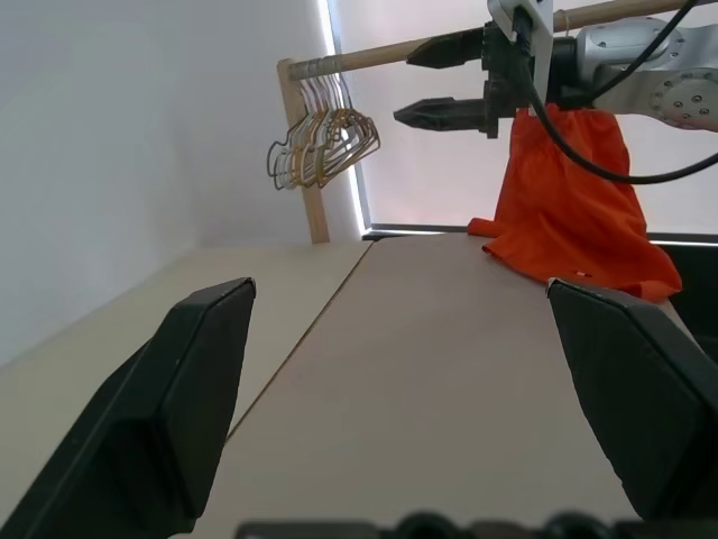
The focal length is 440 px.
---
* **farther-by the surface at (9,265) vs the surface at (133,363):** 18.7 inches.
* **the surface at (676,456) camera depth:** 2.5 inches.
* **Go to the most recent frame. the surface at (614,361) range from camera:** 3.1 inches.
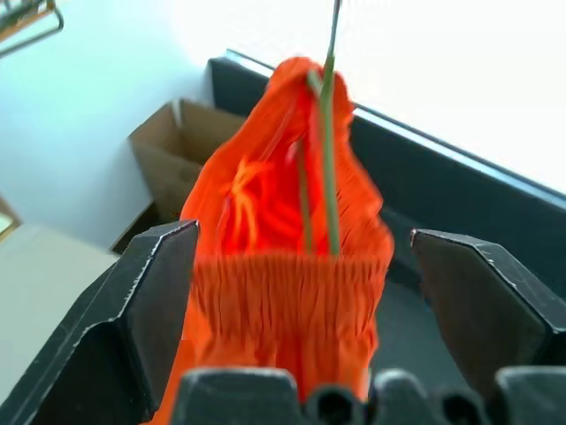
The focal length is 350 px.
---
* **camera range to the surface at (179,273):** 3.3 inches.
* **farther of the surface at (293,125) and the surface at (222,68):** The surface at (222,68).
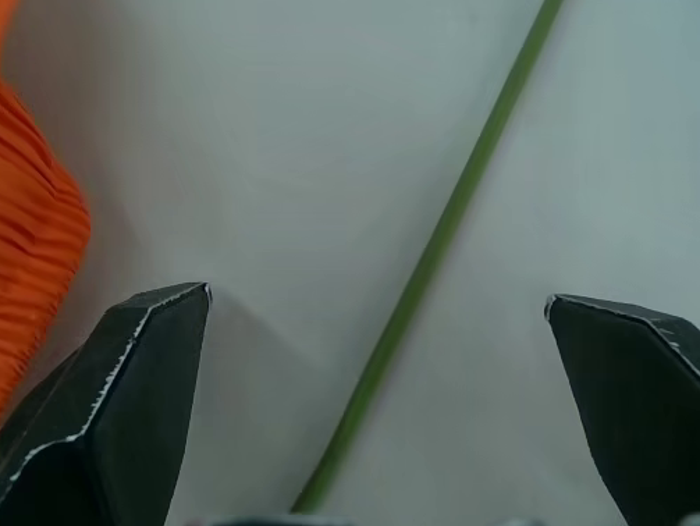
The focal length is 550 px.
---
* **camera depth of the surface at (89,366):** 2.5 inches.
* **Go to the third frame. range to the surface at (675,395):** 2.7 inches.
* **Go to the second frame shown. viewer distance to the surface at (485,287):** 2.8 inches.
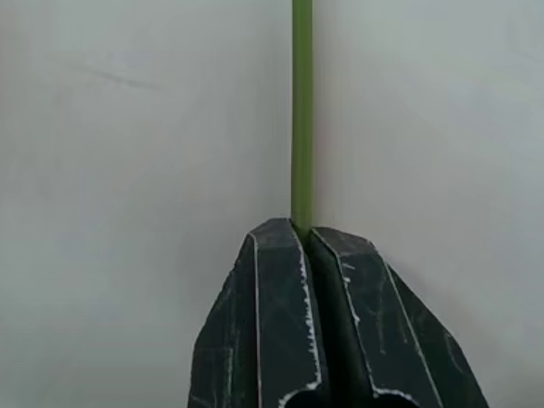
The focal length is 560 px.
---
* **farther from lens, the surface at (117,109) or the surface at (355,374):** The surface at (117,109).
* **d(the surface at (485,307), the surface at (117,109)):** 3.2 inches.
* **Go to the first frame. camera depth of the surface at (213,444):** 3.0 inches.
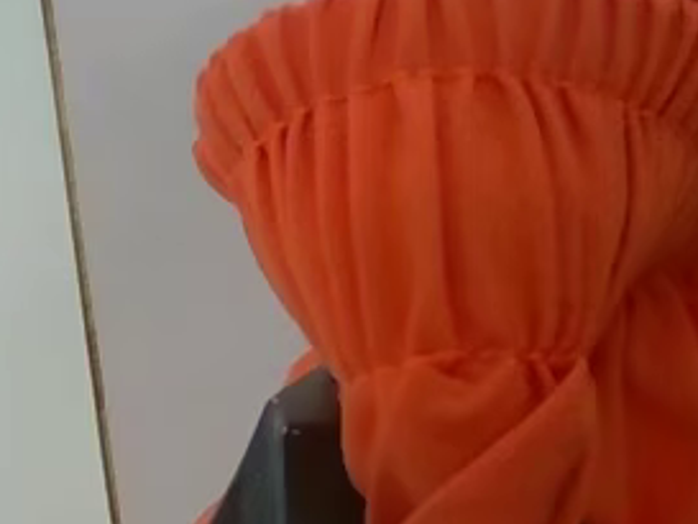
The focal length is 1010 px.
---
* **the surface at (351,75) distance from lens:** 2.7 inches.
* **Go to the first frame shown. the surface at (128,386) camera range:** 2.5 inches.
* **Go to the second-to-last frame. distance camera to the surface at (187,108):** 4.5 inches.
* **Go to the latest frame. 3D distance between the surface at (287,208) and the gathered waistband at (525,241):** 0.6 inches.
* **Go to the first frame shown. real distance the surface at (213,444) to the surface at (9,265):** 24.4 inches.
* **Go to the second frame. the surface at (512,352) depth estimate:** 2.6 inches.
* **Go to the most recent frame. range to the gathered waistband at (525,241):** 2.6 inches.
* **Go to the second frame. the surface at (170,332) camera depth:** 3.0 inches.
